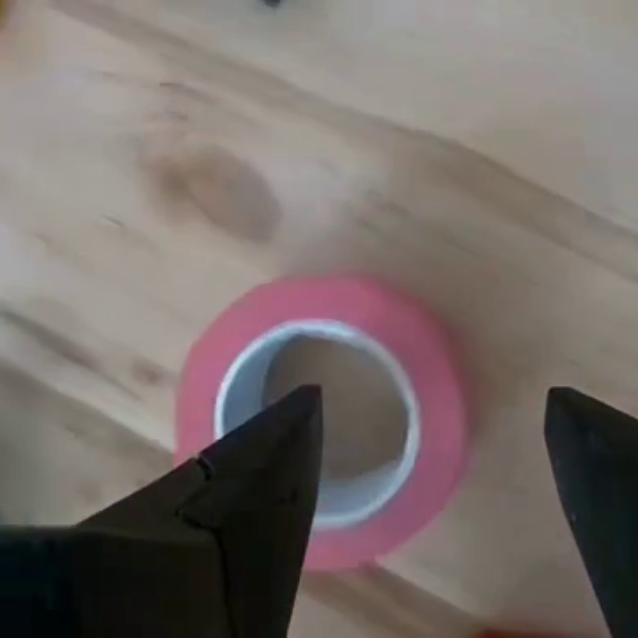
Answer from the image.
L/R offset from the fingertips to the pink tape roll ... left: 1.2 centimetres
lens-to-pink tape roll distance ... 11.5 centimetres
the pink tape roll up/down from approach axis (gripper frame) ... down: 1.8 centimetres
